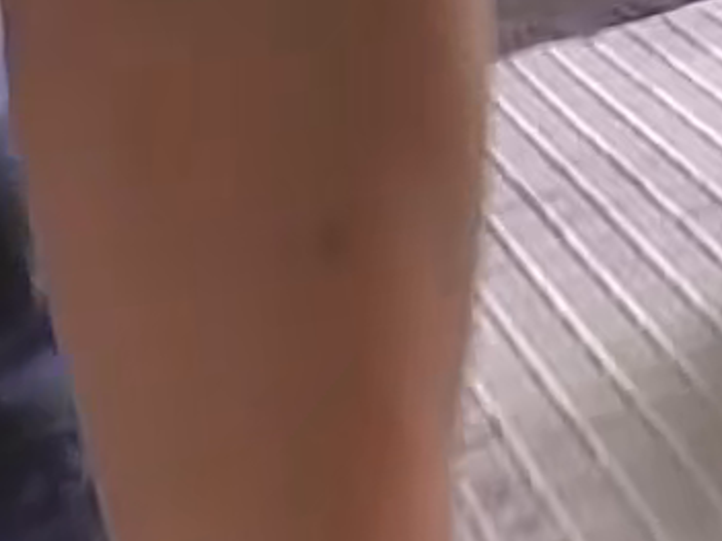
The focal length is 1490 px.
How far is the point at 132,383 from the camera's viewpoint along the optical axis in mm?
282

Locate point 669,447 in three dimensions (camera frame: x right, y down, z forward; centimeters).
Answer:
(12.0, 6.9, 57.5)

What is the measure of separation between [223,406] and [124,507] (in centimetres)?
2.8

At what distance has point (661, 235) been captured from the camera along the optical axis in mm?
710

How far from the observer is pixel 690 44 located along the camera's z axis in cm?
91.0

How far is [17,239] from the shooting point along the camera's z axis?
0.55 metres

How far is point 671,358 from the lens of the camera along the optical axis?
62.6 cm

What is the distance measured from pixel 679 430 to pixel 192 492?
343mm

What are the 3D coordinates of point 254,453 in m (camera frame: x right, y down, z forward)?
(-0.019, 0.033, 0.270)

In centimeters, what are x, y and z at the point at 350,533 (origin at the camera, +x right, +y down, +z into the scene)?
(-0.2, 4.7, 26.8)

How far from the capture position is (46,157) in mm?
291

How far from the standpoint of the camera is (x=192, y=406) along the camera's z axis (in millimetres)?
276

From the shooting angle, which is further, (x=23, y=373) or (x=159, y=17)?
(x=23, y=373)

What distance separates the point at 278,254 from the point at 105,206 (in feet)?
0.12

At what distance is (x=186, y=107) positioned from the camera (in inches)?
10.95

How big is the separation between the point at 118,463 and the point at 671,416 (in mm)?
354

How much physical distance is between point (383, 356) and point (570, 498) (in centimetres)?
29.7

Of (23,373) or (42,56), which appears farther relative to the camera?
(23,373)

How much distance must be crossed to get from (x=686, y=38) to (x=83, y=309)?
2.291 feet

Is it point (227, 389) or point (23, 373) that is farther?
point (23, 373)

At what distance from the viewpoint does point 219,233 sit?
27.6 centimetres
